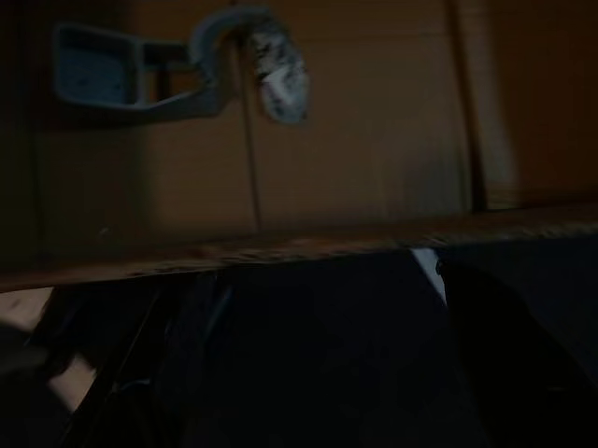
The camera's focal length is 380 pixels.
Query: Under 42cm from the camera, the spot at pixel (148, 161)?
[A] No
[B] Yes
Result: [B]
